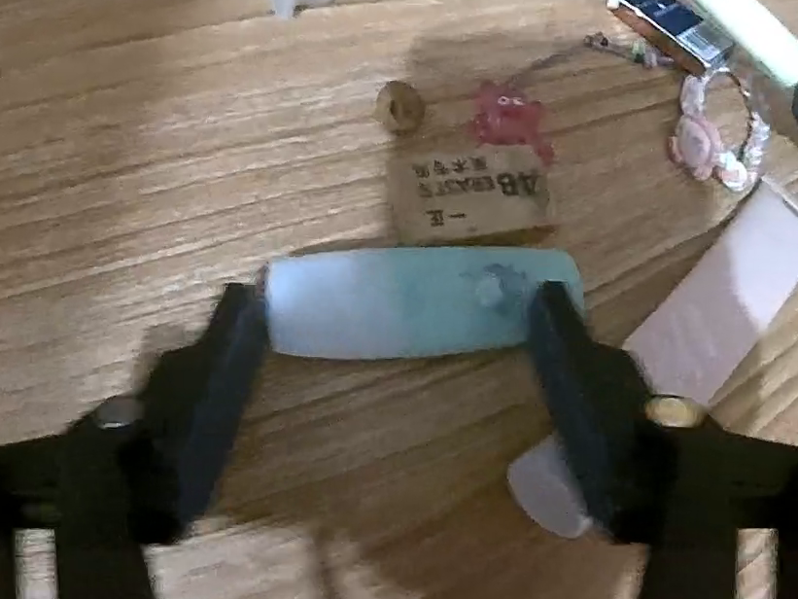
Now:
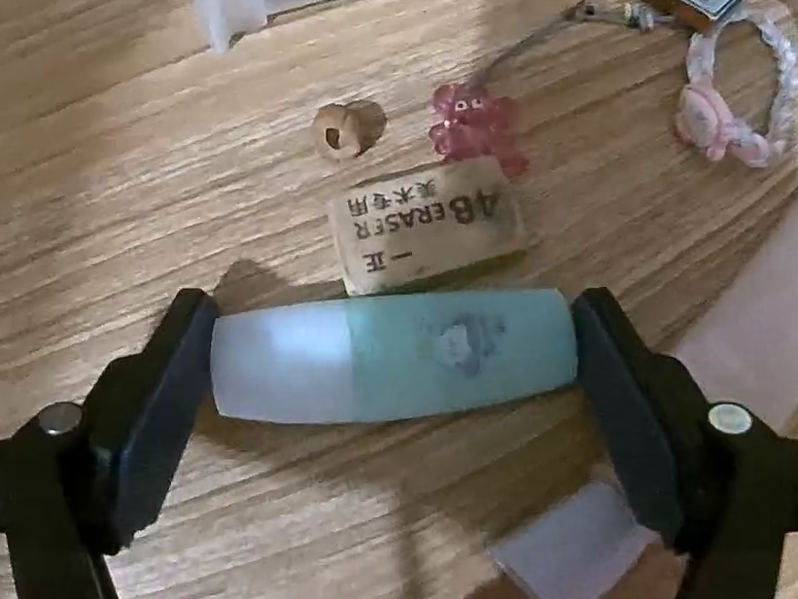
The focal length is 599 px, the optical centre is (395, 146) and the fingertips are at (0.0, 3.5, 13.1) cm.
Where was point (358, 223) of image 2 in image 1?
[422, 184]
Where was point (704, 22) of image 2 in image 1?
[698, 67]
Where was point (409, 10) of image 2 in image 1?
[454, 13]
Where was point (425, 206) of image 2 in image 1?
[477, 177]
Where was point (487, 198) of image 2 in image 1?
[527, 178]
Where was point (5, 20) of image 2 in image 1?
out of view
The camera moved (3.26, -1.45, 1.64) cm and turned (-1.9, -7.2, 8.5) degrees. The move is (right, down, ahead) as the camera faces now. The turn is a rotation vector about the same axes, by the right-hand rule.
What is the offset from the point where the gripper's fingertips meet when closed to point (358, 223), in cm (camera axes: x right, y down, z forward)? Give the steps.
In image 1: (422, 184)
Lens distortion: small
Without the rotation = (422, 184) rotated by (1.9, 7.2, -8.5) degrees = (502, 154)
Disparity in x = 502 - 358 = 144 px
Pixels from centre = 502 - 395 = 107 px
Depth = (focal length × move right - pixels from centre × move ahead) / disparity = (599 × 3.26 - 107 × 1.64) / 144 = (1952.74 - 175.48) / 144 = 1777.26 / 144 = 12.3 cm
Right of the camera = (x - centre x) × depth / focal length = (358 - 395) × 12.3 / 599 = -0.8 cm
Down from the camera = (y - centre y) × depth / focal length = (223 - 146) × 12.3 / 599 = 1.6 cm
Offset = (right, down, depth) - fingertips = (-0.8, 1.6, 12.3) - (0.0, 3.5, 13.1) = (-0.8, -1.9, -0.8) cm
Is that point where the fingertips would close? no
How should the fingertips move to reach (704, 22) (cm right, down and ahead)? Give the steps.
In image 1: (698, 67)
Lens distortion: large, but it has little effect on this depth
Without the rotation = (698, 67) rotated by (1.9, 7.2, -8.5) degrees = (783, -14)
Disparity in x = 783 - 704 = 79 px
Pixels from centre = 783 - 395 = 388 px
Depth = (focal length × move right - pixels from centre × move ahead) / disparity = (599 × 3.26 - 388 × 1.64) / 79 = (1952.74 - 636.32) / 79 = 1316.42 / 79 = 16.7 cm
Right of the camera ≈ 9.7 cm
Down from the camera ≈ -3.9 cm
Offset = (right, down, depth) - fingertips = (9.7, -3.9, 16.7) - (0.0, 3.5, 13.1) = (9.7, -7.4, 3.6) cm
Is that point where the fingertips would close? no
